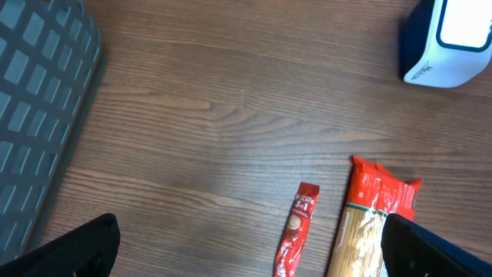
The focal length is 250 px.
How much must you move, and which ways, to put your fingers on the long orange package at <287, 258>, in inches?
2.0 inches right, 7.6 inches down and 5.5 inches forward

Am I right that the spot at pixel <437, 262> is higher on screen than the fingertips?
no

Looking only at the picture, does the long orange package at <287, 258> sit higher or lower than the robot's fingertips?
lower

